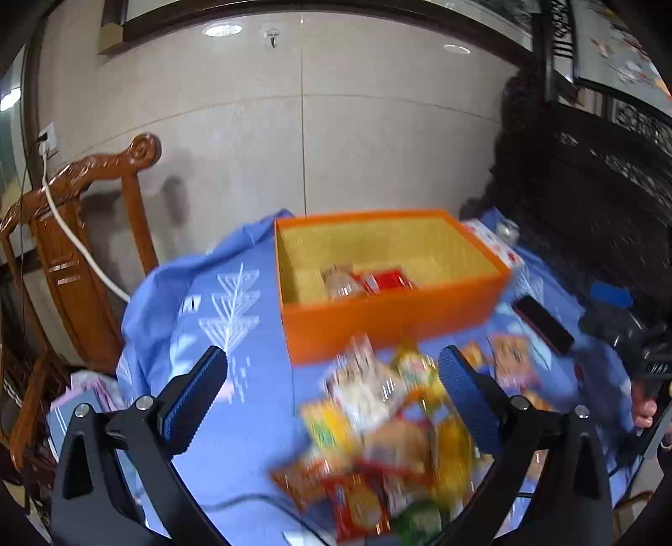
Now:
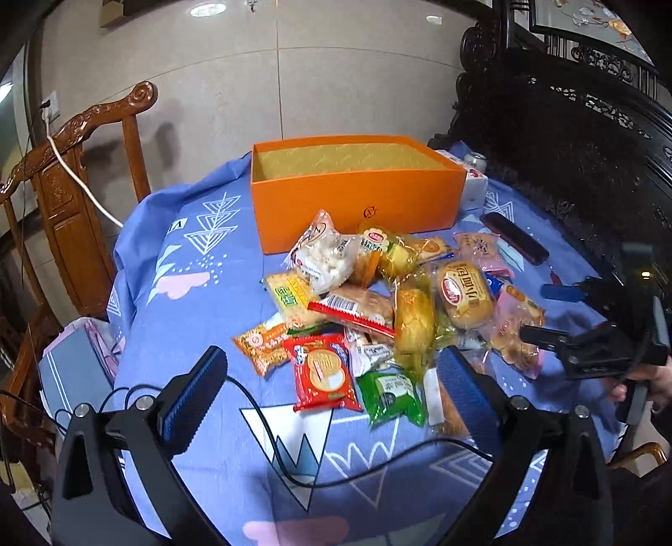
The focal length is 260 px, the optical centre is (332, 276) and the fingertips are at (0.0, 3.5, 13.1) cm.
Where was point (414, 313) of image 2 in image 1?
[454, 463]
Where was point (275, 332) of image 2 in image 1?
[314, 469]
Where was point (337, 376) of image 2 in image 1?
[375, 512]
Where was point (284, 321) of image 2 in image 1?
[324, 461]
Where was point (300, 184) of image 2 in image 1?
[337, 311]
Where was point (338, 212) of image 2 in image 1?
[375, 327]
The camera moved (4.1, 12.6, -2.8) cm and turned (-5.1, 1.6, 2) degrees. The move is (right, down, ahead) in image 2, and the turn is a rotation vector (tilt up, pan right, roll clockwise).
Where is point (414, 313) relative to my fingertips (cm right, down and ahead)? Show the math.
Match in image 1: (454, 463)
Lens distortion: too large to triangulate
Depth: about 22.2 cm
Right of the camera: about 7.4 cm
Down from the camera: about 3.3 cm
Offset = (right, down, depth) - fingertips = (7.4, 3.3, 22.2) - (0.0, 3.5, 13.1) = (7.4, -0.2, 9.1) cm
Between the fingers? no
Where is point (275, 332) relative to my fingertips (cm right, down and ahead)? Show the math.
Match in image 1: (314, 469)
Lens distortion: too large to triangulate
Depth: about 26.4 cm
Right of the camera: about -5.9 cm
Down from the camera: about 5.9 cm
Offset = (right, down, depth) - fingertips = (-5.9, 5.9, 26.4) - (0.0, 3.5, 13.1) = (-5.9, 2.4, 13.3) cm
Between the fingers? no
